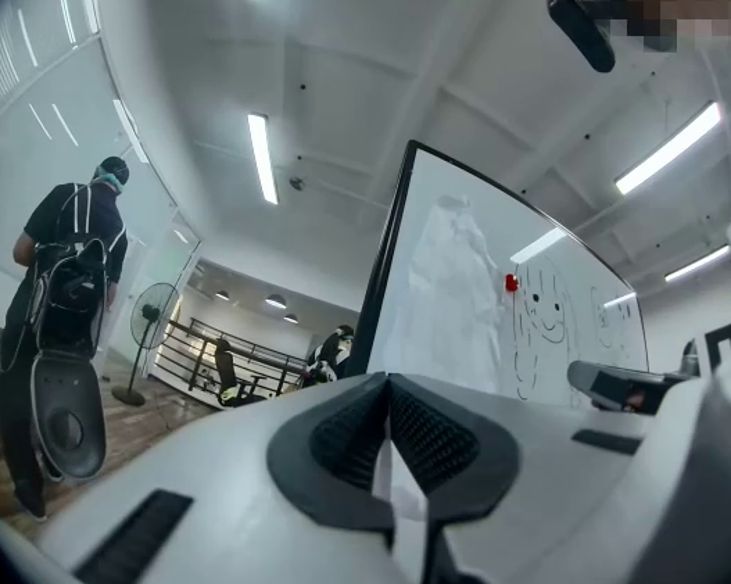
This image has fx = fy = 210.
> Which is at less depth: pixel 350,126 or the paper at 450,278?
Closer: the paper at 450,278
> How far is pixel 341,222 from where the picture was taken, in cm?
About 387.0 cm from the camera.
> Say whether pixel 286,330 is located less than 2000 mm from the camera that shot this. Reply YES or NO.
NO
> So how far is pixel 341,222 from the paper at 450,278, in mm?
Just about 3866 mm.
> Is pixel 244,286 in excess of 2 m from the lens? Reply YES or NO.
YES
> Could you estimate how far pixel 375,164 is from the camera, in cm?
Looks like 271.5 cm.
